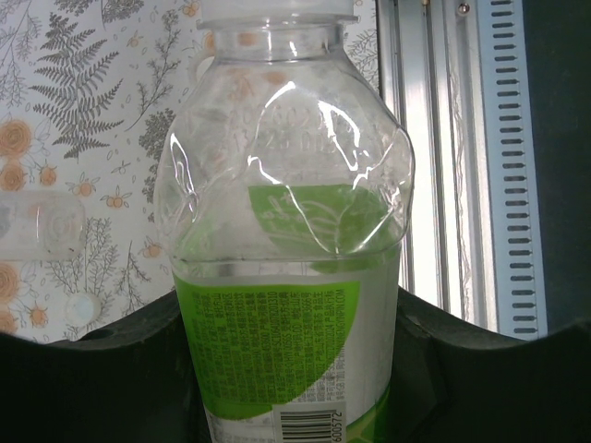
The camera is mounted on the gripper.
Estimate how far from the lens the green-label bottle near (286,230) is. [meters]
0.069 meters
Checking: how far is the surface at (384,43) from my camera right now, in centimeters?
34.0 centimeters
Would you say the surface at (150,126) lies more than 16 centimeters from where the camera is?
yes
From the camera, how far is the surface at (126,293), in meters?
0.344 meters
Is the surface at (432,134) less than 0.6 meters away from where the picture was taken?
yes
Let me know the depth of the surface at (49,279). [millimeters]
353 millimeters
